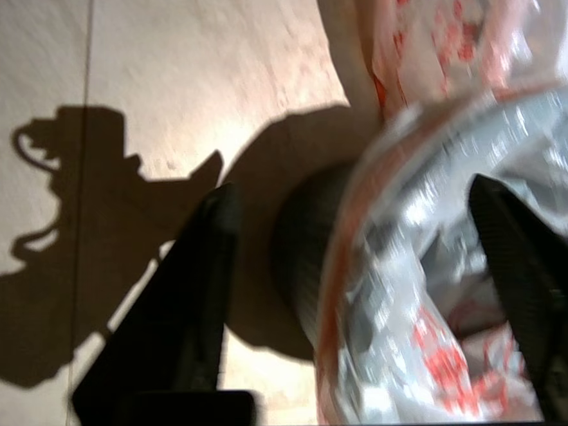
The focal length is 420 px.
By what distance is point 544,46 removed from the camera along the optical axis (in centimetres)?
25.7

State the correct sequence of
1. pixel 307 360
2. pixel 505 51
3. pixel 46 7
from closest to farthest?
1. pixel 505 51
2. pixel 46 7
3. pixel 307 360

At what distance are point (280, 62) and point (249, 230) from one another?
6.99 inches

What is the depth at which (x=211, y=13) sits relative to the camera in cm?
41.6

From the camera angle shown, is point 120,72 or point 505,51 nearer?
point 505,51

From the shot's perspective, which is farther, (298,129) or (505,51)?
(298,129)

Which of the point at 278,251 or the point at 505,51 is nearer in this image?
the point at 505,51

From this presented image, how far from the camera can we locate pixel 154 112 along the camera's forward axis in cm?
41.6

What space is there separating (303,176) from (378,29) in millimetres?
174

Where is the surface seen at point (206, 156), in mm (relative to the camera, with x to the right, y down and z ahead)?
(-78, -57, 430)

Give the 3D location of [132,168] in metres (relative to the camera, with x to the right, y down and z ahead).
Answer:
(-0.146, -0.043, 0.417)

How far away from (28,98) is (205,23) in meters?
0.175

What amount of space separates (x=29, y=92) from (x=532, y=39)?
1.350ft

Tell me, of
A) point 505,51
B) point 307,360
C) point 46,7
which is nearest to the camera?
point 505,51

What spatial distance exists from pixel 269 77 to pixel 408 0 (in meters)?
0.170

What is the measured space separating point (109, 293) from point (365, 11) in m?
0.395

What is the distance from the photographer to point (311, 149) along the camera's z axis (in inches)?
17.88

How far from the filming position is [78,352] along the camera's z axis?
0.419 metres

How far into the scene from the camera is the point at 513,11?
25.4 cm

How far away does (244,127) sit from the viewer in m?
0.436

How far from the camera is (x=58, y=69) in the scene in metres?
0.396

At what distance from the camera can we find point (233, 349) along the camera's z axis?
0.451m

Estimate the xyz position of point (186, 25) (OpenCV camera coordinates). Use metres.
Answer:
(-0.094, -0.182, 0.413)
